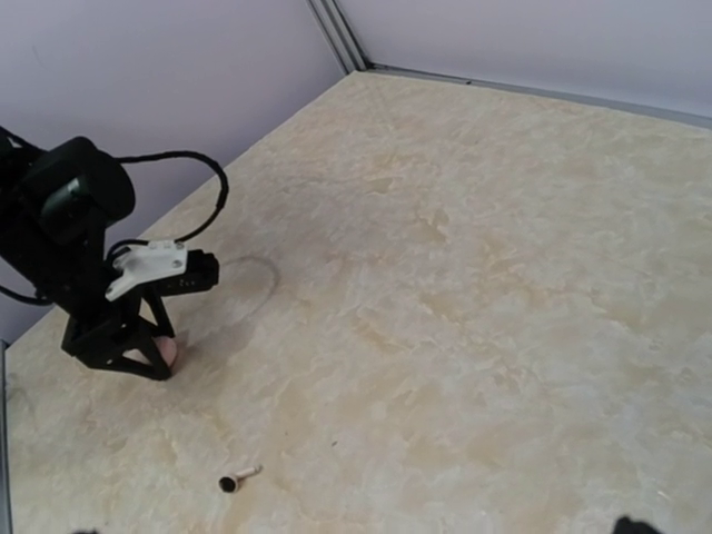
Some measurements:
**Which sits in front relative to the camera, the point at (495, 483) or the point at (336, 389)?
[A] the point at (336, 389)
[B] the point at (495, 483)**
B

**The point at (678, 37) — depth?
[A] 443 mm
[B] 1050 mm
[C] 1618 mm
[D] 682 mm**
A

**The point at (124, 477) further away than the point at (296, 49)?
[A] No
[B] Yes**
A

**Need depth of the point at (239, 228) from the camera.
[A] 684 mm
[B] 1376 mm**
A

**Estimate the distance from the camera to the point at (639, 61).
[A] 498 mm
[B] 703 mm
[C] 353 mm
[D] 993 mm**
A

**The point at (296, 49) to the point at (639, 61), how far?
[A] 1248 mm
[B] 573 mm**
B

